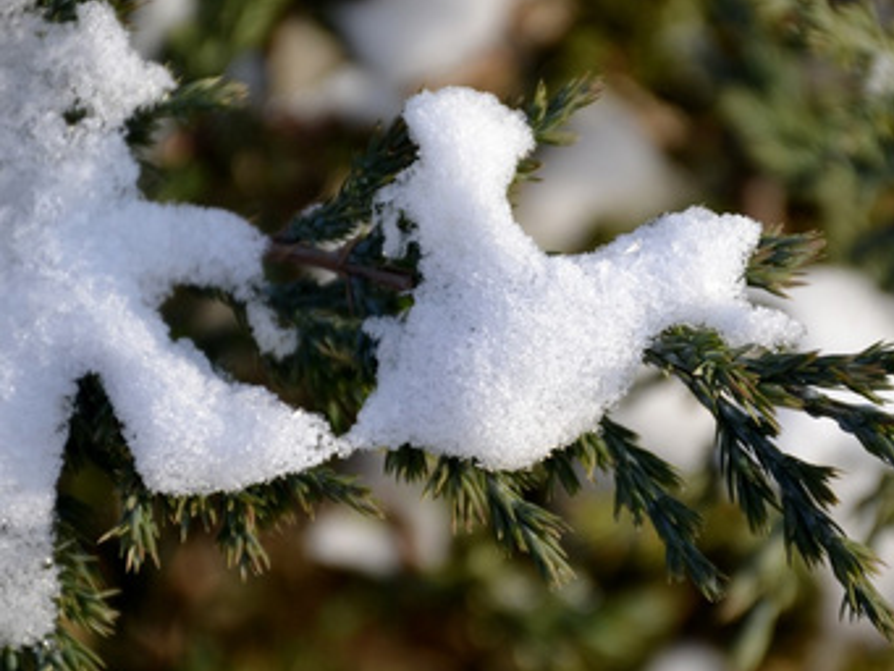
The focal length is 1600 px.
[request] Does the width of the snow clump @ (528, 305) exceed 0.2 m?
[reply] No.
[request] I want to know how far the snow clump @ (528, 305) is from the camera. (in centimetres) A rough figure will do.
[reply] 26 cm.
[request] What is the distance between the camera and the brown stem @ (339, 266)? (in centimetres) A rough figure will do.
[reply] 28 cm.
